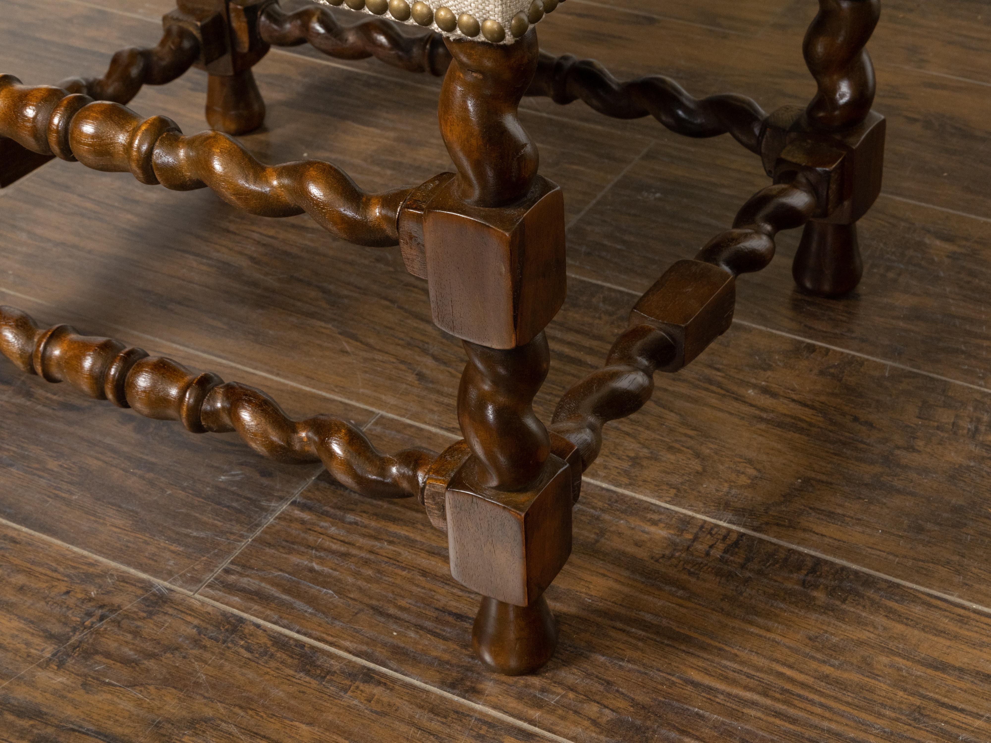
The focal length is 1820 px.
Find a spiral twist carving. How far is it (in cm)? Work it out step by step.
Position in the image: (657, 345)
Opposite edges: (566, 438), (804, 178)
Apparent size = √((804 − 566)² + (438 − 178)²) = 352 px
Physical size ≈ 19.1 cm
Depth = focal length × physical size ÷ apparent size = 1820 × 19.1 ÷ 352 = 98.8 cm
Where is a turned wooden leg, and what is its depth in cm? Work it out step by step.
Position in the image: (503, 347)
Opposite edges: (478, 45), (512, 669)
Apparent size = √((512 − 478)² + (669 − 45)²) = 625 px
Physical size ≈ 28.1 cm
Depth = focal length × physical size ÷ apparent size = 1820 × 28.1 ÷ 625 = 81.8 cm
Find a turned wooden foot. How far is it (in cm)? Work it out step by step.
Position in the image: (514, 636)
Opposite edges: (472, 634), (557, 637)
Apparent size = √((557 − 472)² + (637 − 634)²) = 85 px
Physical size ≈ 4.3 cm
Depth = focal length × physical size ÷ apparent size = 1820 × 4.3 ÷ 85 = 92.1 cm
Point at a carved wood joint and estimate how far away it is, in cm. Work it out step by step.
Position in the image: (488, 261)
Opposite edges: (406, 199), (555, 312)
Apparent size = √((555 − 406)² + (312 − 199)²) = 187 px
Physical size ≈ 8.2 cm
Depth = focal length × physical size ÷ apparent size = 1820 × 8.2 ÷ 187 = 79.8 cm
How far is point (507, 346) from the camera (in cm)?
80.5
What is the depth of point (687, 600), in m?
0.965
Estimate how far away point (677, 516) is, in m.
1.013
